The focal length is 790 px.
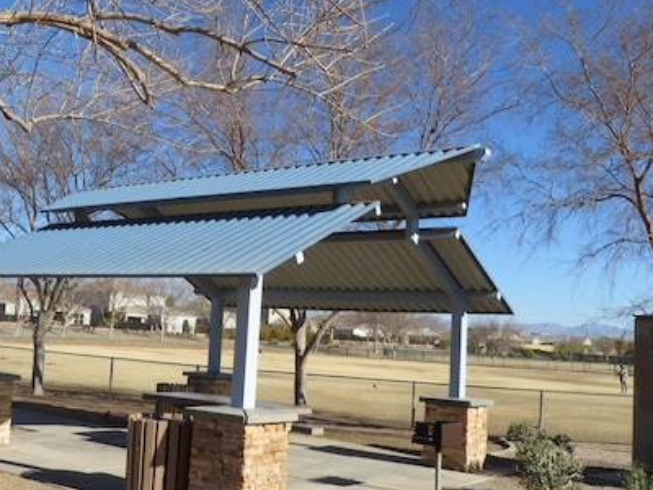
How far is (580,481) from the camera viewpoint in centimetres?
1199

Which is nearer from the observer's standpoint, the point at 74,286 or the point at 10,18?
the point at 10,18

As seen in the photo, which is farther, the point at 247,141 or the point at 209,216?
the point at 247,141

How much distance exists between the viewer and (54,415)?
55.3 ft

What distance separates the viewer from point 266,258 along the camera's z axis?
8399 mm

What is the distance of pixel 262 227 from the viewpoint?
9.99 m

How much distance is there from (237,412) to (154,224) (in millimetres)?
4367

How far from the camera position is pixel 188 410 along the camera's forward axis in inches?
341

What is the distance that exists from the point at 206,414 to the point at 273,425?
2.42 ft

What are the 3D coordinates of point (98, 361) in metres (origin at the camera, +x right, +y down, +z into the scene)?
(-12.75, 6.54, 43.30)

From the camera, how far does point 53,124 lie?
19.8 meters

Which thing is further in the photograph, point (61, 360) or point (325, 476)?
point (61, 360)

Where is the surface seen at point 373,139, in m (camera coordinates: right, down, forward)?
(1.06, -2.46, 18.82)

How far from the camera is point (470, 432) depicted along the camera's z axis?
502 inches

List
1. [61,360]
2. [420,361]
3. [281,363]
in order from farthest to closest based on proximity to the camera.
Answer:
[420,361] → [281,363] → [61,360]

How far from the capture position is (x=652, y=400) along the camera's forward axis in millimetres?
13249

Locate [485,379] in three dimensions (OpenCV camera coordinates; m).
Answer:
(9.47, 8.10, 48.46)

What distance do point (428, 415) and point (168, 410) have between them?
462cm

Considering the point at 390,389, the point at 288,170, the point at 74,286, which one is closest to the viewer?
the point at 288,170

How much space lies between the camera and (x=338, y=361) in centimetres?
6612

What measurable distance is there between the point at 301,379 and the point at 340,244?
7107mm

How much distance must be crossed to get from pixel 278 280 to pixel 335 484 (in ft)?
18.5

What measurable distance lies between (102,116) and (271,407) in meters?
3.70
